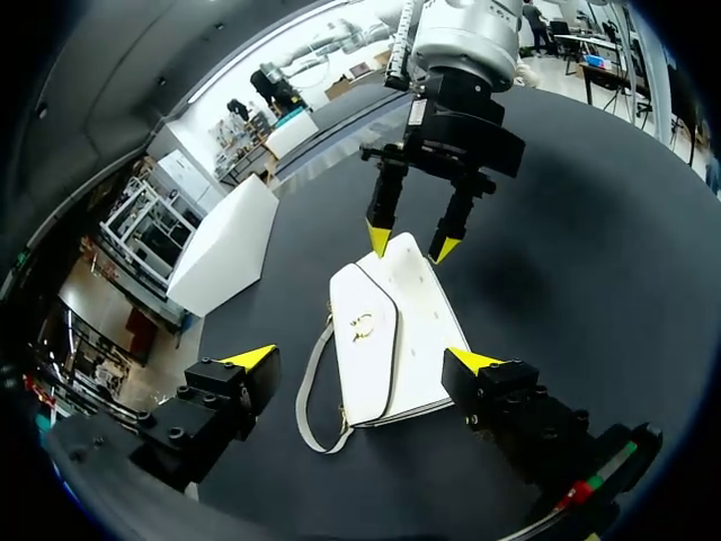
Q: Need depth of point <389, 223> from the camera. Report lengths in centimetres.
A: Maybe 23.5 centimetres.
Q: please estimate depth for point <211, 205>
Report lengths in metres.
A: It's roughly 4.110 metres from the lens.
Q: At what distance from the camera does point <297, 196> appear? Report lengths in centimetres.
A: About 74.2 centimetres.
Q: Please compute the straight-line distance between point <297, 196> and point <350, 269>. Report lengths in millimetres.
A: It comes to 524 millimetres.
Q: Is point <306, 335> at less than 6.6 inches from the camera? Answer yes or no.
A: No
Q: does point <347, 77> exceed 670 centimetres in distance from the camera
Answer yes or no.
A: No
